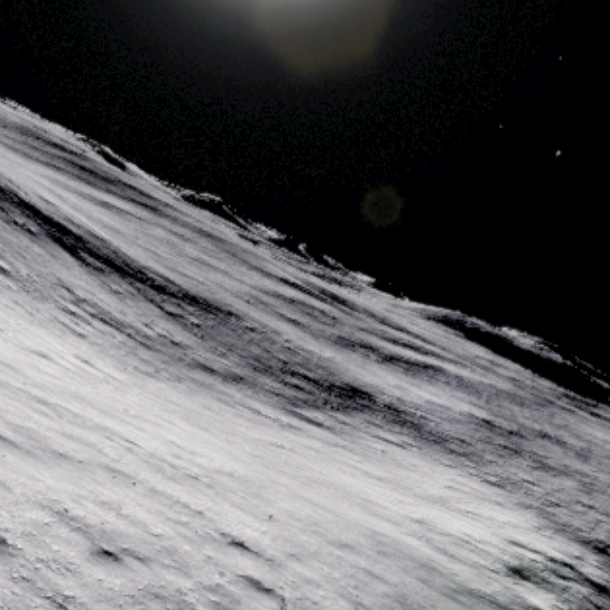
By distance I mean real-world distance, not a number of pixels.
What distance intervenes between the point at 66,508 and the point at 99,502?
0.79 meters

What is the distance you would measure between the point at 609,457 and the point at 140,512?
221ft

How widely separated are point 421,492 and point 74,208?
45.2 metres

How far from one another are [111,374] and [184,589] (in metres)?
15.6

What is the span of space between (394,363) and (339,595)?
205 ft

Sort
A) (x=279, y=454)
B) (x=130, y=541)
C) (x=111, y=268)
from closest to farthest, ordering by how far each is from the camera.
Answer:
1. (x=130, y=541)
2. (x=279, y=454)
3. (x=111, y=268)

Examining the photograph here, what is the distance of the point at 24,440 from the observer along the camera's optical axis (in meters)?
9.38

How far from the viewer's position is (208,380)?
3177 centimetres

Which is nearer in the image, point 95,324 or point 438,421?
point 95,324

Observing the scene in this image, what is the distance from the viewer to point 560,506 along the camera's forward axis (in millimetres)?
37434

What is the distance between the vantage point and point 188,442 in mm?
15978

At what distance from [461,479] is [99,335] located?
2019 centimetres

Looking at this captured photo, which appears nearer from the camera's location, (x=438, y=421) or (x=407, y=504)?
(x=407, y=504)

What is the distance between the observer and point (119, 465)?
34.5 ft

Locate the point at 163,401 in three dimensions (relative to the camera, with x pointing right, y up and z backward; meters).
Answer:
(-4.63, -3.31, -22.38)

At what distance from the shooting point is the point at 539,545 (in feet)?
87.0

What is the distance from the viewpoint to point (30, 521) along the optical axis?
22.2 feet

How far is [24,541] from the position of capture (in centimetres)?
637

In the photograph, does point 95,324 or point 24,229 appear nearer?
point 95,324

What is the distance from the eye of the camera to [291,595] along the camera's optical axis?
8.81 meters

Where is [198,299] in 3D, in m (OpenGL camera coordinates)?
(-8.01, 0.45, -51.18)

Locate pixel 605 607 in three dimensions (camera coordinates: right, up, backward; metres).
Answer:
(11.39, -11.50, -22.14)

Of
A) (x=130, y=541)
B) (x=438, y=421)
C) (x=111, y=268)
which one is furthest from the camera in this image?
(x=438, y=421)
